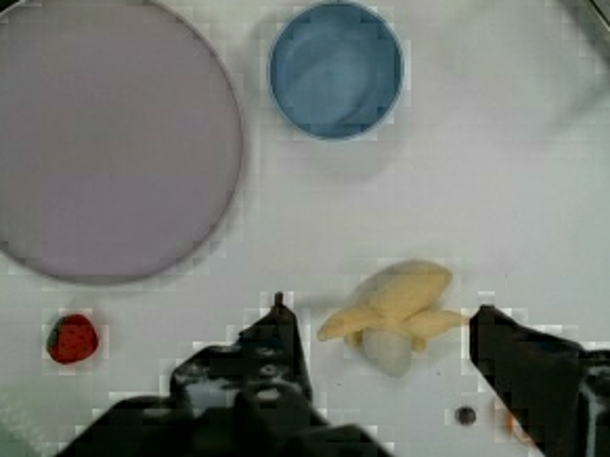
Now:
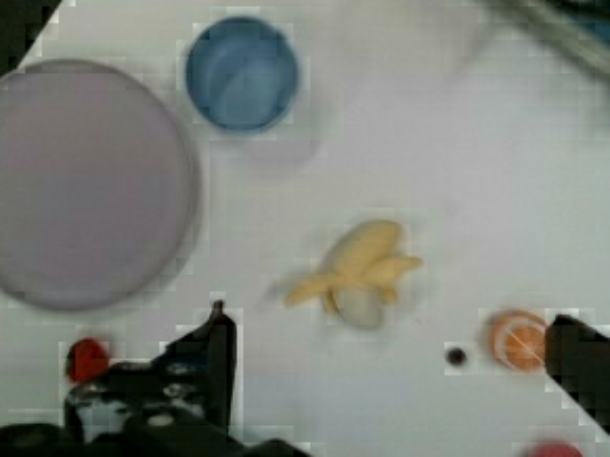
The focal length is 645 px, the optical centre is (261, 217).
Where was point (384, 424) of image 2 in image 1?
hidden
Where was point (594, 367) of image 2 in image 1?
on the gripper
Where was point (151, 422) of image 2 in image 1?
on the gripper
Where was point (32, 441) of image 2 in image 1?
on the gripper
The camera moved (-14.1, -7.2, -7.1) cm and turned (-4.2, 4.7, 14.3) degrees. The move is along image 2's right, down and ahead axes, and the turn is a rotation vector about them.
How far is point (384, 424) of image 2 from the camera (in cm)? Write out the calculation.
In image 1: hidden, so can't triangulate
Depth ≈ 63.7 cm
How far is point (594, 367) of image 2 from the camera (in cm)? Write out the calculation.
In image 1: it moves with the camera, so can't triangulate
Depth ≈ 14.7 cm
